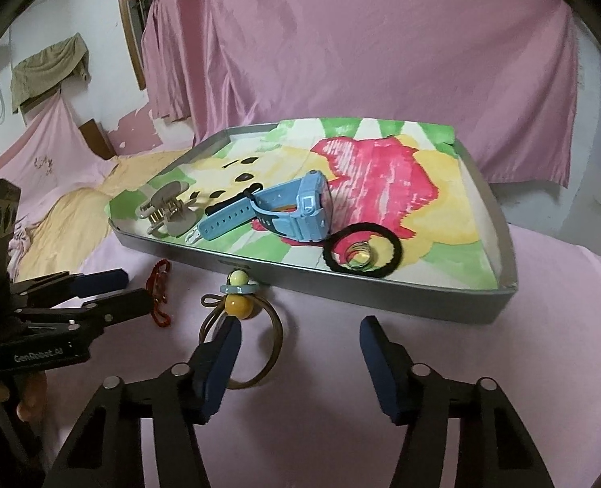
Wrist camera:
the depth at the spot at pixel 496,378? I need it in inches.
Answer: Roughly 3.6 in from the viewpoint.
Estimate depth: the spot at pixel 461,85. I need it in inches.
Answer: The spot at pixel 461,85 sits about 22.1 in away.
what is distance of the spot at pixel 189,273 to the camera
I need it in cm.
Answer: Close to 17.9 cm.
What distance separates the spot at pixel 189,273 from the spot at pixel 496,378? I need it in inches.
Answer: roughly 8.8 in
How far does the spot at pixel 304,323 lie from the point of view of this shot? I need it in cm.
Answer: 13.9 cm, roughly.
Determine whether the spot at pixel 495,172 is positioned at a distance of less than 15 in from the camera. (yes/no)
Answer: No.
